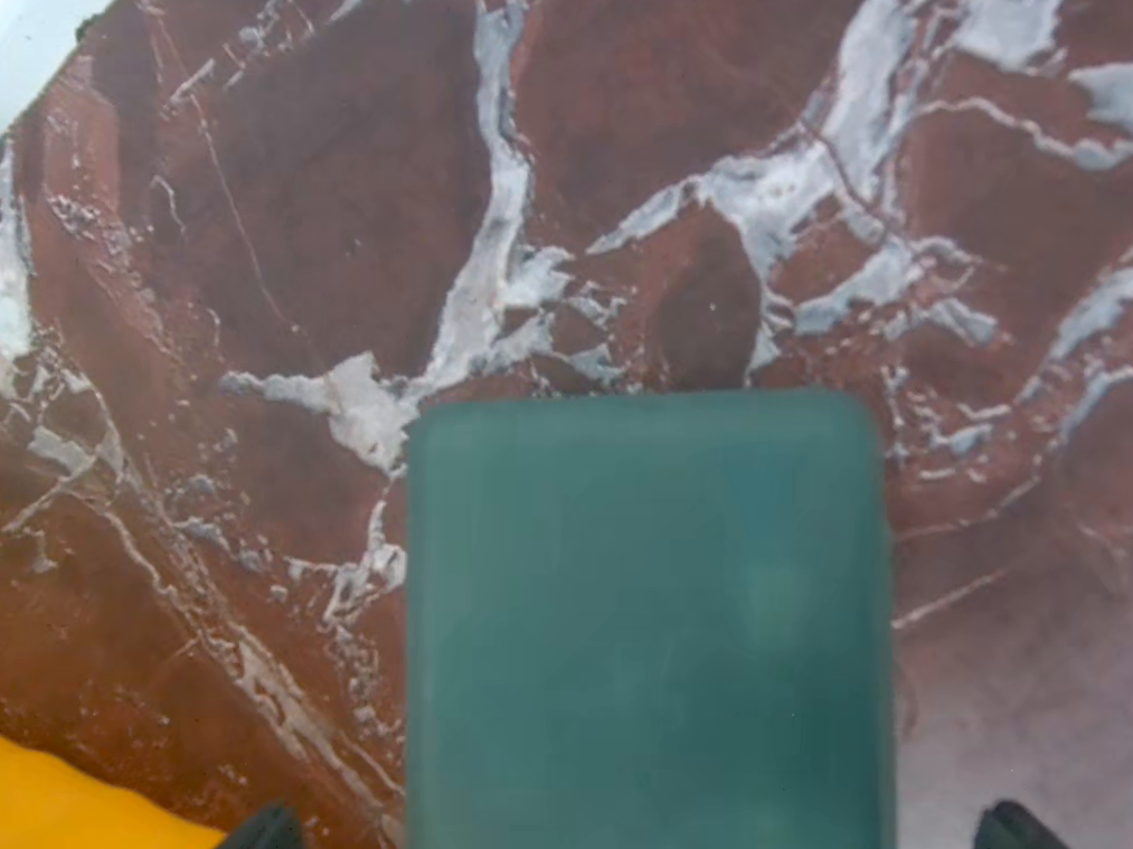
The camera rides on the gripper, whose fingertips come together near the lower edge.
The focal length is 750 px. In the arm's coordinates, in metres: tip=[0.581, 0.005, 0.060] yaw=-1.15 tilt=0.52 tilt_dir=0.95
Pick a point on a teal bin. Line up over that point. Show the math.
Teal bin: pixel (647, 658)
Going straight down, the gripper lands at: (641, 835)
Offset right in the image ≈ 0.000 m
Offset up in the image ≈ 0.021 m
Image right, in the arm's axes = (cos(yaw), sin(yaw)) = (cos(-1.15), sin(-1.15)) = (0.408, -0.913)
Image up, in the arm's axes = (-sin(yaw), cos(yaw)) = (0.913, 0.408)
Move = offset right * image right + offset up * image up = 0.000 * (0.408, -0.913) + 0.021 * (0.913, 0.408) = (0.019, 0.009) m
New position = tip + move = (0.581, 0.005) + (0.019, 0.009) = (0.600, 0.014) m
Distance to move = sqrt(0.019^2 + 0.009^2) = 0.021 m
Lined up to begin with (within 0.02 m)? 0.021 >= 0.02, so no
